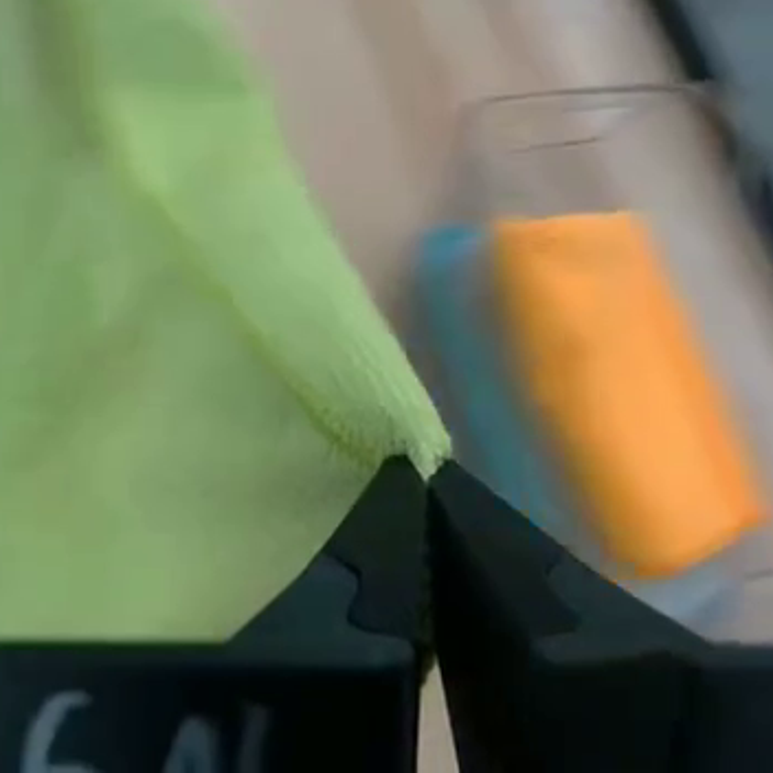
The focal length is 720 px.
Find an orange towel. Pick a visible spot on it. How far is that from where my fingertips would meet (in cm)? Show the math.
Where the fingertips would meet: at (423, 500), depth ≈ 10.9 cm
Orange towel: at (624, 391), depth ≈ 29.4 cm
Ahead = object depth − fingertip depth = 29.4 − 10.9 = 18.5 cm
Right of the fingertips ≈ 10.1 cm
Down from the fingertips ≈ -1.3 cm
Distance = √(ahead² + right² + down²) = √(18.5² + 10.1² + (-1.3)²) = 21.1 cm
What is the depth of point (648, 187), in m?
0.47
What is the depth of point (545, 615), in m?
0.06
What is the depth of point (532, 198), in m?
0.43
